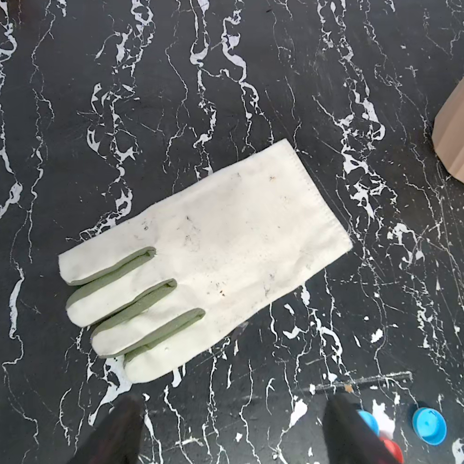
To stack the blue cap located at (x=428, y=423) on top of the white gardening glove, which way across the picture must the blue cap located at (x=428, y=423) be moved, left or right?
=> Left.
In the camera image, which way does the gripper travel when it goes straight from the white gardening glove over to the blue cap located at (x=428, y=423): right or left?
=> Right.
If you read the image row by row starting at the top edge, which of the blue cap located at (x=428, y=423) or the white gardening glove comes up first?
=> The white gardening glove.
